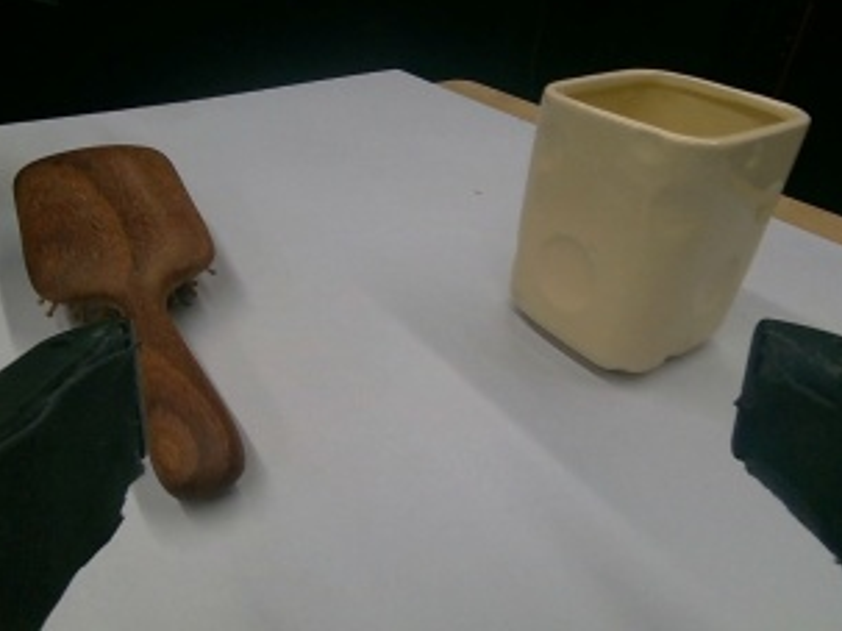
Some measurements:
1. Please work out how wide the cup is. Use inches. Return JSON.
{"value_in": 3.9}
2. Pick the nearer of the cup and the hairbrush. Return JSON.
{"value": "cup"}
